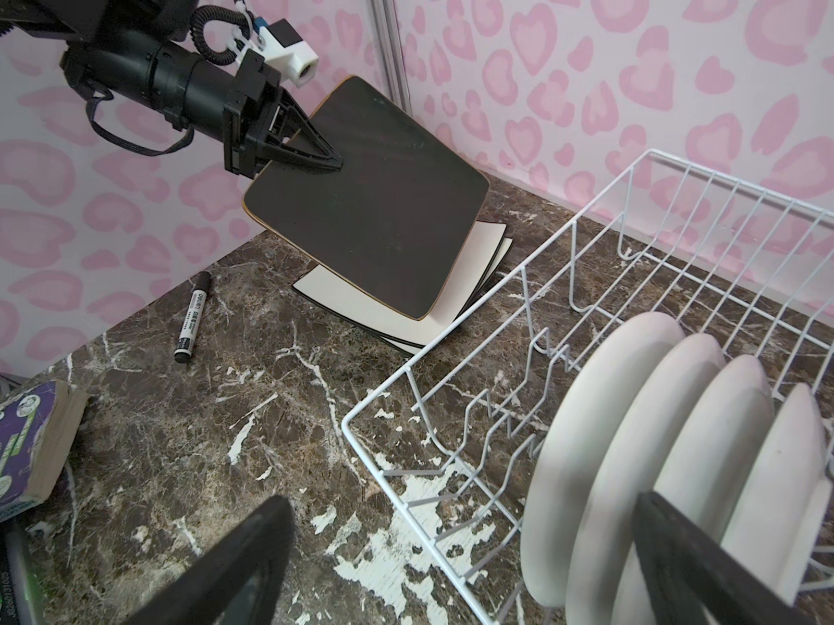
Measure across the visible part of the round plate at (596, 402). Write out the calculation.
True span ≈ 16.2 cm
Edge pixels: (525, 584), (648, 312)
Apparent span = √((648 - 525)² + (584 - 312)²) = 299 px
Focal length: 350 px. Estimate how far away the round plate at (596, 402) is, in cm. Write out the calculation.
Distance = focal length · true span / apparent span = 350 · 16.2 / 299 = 19.0 cm
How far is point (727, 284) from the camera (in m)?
0.443
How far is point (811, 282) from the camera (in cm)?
41.0
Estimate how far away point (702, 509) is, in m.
0.153
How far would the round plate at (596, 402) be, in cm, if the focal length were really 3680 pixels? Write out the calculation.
Distance = focal length · true span / apparent span = 3680 · 16.2 / 299 = 199.4 cm
